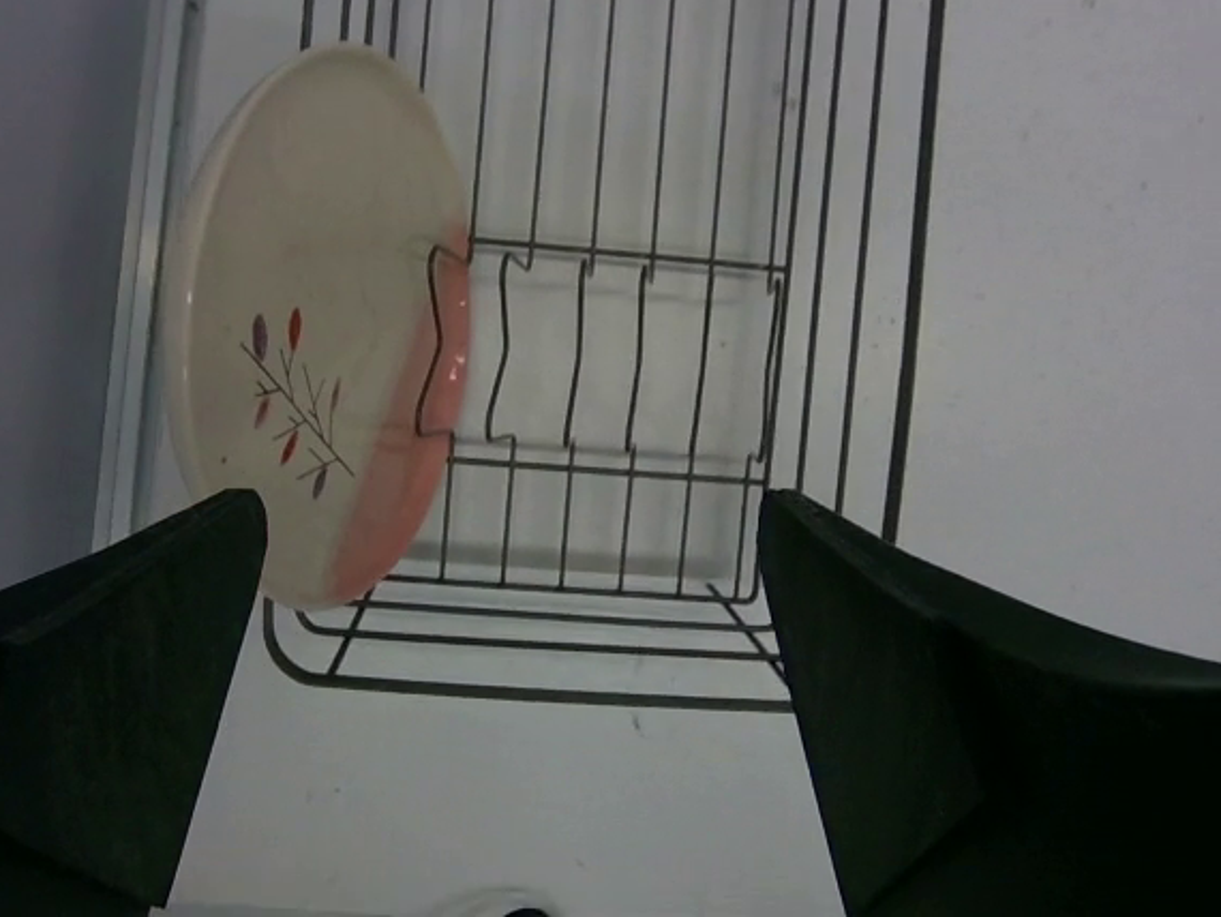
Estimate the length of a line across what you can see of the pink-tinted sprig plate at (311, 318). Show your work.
True size ≈ 18.7 cm
Edge pixels: (315, 48), (315, 609)
Size in pixels = 609 - 48 = 561 px
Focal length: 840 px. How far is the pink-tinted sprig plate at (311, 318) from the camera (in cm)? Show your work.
Distance = focal length · true size / size in pixels = 840 · 18.7 / 561 = 28.0 cm
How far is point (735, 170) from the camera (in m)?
0.434
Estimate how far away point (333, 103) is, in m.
0.273
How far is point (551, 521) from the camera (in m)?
0.433
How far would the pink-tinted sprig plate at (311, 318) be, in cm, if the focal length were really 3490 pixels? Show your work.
Distance = focal length · true size / size in pixels = 3490 · 18.7 / 561 = 116.3 cm
